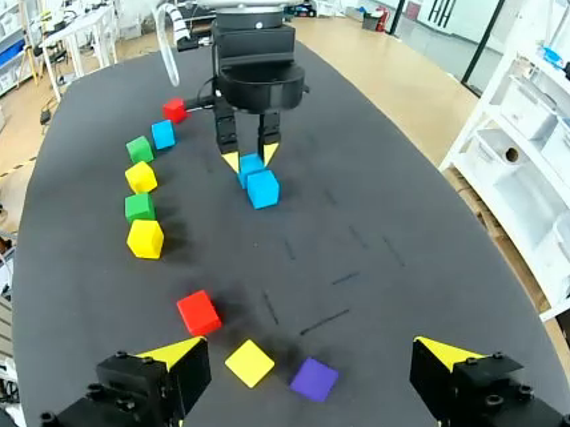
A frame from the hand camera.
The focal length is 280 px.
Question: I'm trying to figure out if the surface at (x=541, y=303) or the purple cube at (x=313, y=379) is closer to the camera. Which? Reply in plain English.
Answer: For the surface at (x=541, y=303) versus the purple cube at (x=313, y=379), closer to the camera is the purple cube at (x=313, y=379).

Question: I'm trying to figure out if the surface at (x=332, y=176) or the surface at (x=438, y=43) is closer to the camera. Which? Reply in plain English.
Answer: For the surface at (x=332, y=176) versus the surface at (x=438, y=43), closer to the camera is the surface at (x=332, y=176).

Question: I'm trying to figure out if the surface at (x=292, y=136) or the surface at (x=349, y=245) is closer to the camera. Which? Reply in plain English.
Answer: For the surface at (x=292, y=136) versus the surface at (x=349, y=245), closer to the camera is the surface at (x=349, y=245).

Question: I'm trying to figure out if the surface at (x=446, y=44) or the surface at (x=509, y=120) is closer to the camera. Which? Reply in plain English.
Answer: For the surface at (x=446, y=44) versus the surface at (x=509, y=120), closer to the camera is the surface at (x=509, y=120).

